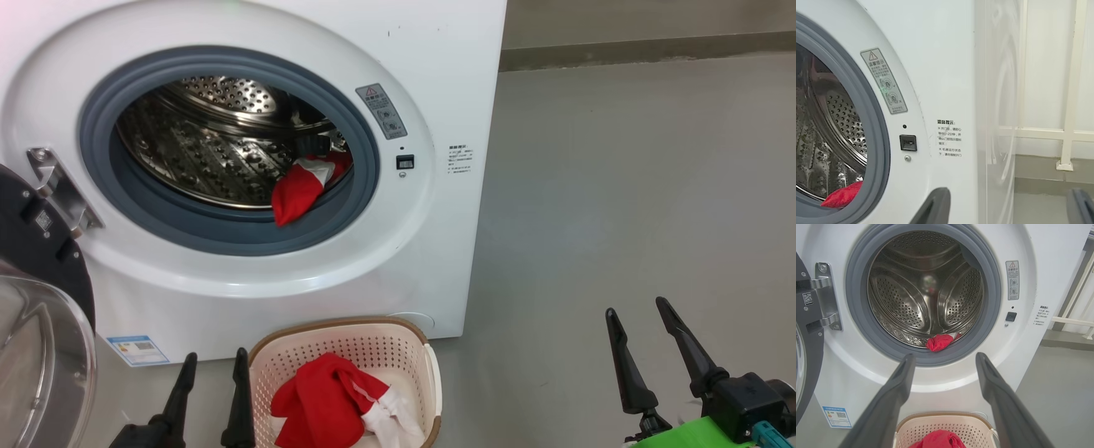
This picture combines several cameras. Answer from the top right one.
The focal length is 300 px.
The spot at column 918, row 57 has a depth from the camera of 34 centimetres.
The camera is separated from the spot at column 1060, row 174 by 106 centimetres.
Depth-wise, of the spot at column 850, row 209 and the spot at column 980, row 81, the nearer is the spot at column 980, row 81.
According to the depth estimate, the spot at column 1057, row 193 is 101 centimetres from the camera.
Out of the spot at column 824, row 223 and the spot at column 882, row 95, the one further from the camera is the spot at column 824, row 223.
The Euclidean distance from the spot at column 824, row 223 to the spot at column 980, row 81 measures 34 centimetres.
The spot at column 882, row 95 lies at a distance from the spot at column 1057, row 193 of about 85 centimetres.
